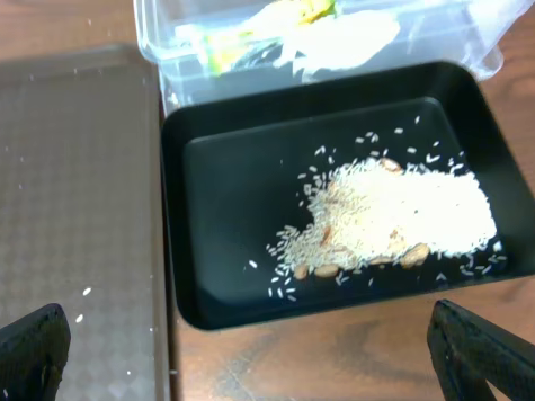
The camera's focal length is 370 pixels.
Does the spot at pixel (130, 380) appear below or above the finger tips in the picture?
below
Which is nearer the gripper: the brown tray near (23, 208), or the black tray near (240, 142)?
the black tray
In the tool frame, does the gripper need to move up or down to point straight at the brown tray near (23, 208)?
down
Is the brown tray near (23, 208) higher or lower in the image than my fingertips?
higher
